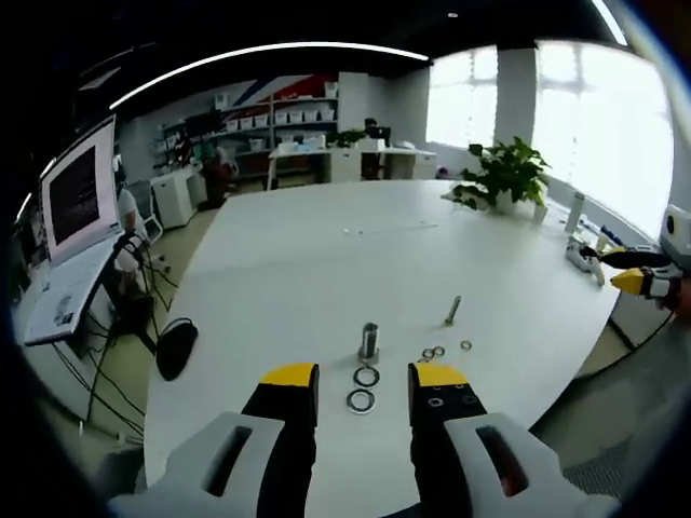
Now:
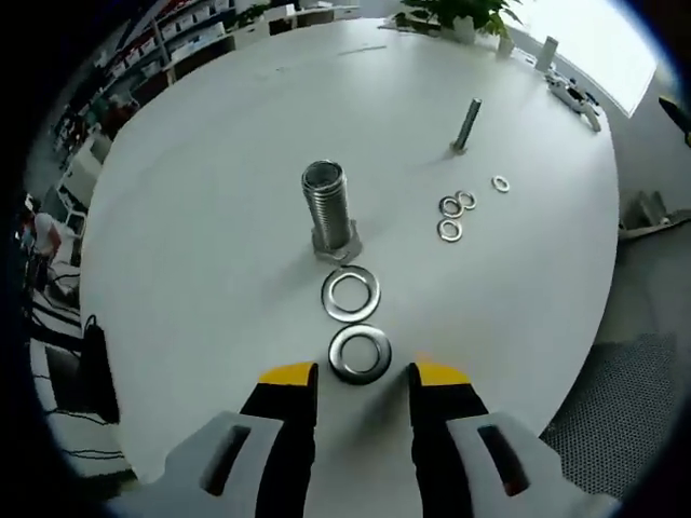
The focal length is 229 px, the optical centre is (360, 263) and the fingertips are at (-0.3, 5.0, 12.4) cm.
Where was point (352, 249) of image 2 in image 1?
[374, 360]
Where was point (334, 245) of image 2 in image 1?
[367, 355]
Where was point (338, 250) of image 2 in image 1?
[368, 358]
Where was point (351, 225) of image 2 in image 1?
[376, 349]
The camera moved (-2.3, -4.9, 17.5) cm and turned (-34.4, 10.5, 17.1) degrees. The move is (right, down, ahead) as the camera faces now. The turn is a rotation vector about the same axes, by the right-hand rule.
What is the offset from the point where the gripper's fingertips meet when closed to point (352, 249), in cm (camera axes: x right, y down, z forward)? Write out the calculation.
Same point in image 1: (374, 360)
Lens distortion: too large to triangulate
Depth by eye ≈ 14.1 cm
Right of the camera = (x - centre x) * depth / focal length = (352 - 360) * 14.1 / 229 = -0.5 cm
Down from the camera = (y - centre y) * depth / focal length = (249 - 263) * 14.1 / 229 = -0.9 cm
From the fingertips = (right, down, depth) - fingertips = (-0.5, -0.9, 14.1) - (-0.3, 5.0, 12.4) = (-0.2, -5.9, 1.7) cm
Would the fingertips close on that exact spot? no
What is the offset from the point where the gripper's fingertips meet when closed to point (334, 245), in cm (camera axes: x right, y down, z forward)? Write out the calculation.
Same point in image 1: (367, 355)
Lens distortion: too large to triangulate
Depth by eye ≈ 13.4 cm
Right of the camera = (x - centre x) * depth / focal length = (334 - 360) * 13.4 / 229 = -1.5 cm
Down from the camera = (y - centre y) * depth / focal length = (245 - 263) * 13.4 / 229 = -1.1 cm
From the fingertips = (right, down, depth) - fingertips = (-1.5, -1.1, 13.4) - (-0.3, 5.0, 12.4) = (-1.2, -6.1, 1.0) cm
Would the fingertips close on that exact spot? no
